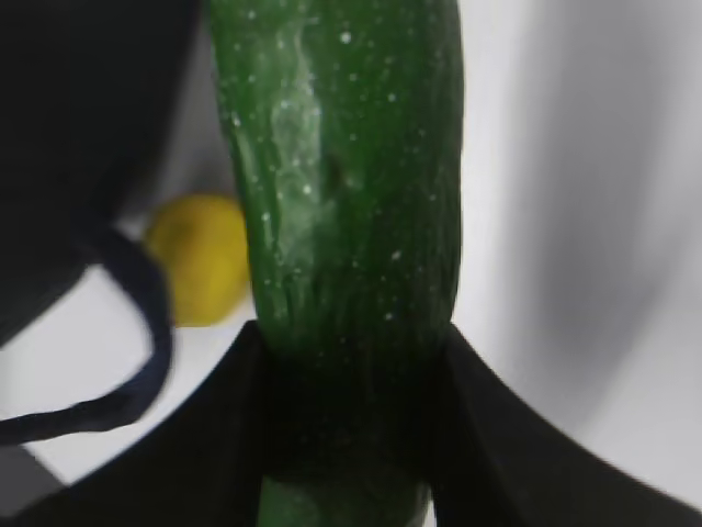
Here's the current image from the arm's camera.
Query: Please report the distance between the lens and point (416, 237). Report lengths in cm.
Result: 8.0 cm.
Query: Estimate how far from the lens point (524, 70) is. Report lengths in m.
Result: 0.176 m.
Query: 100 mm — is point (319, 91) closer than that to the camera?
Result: Yes.
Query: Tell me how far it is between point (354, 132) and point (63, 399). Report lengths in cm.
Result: 36.2 cm.
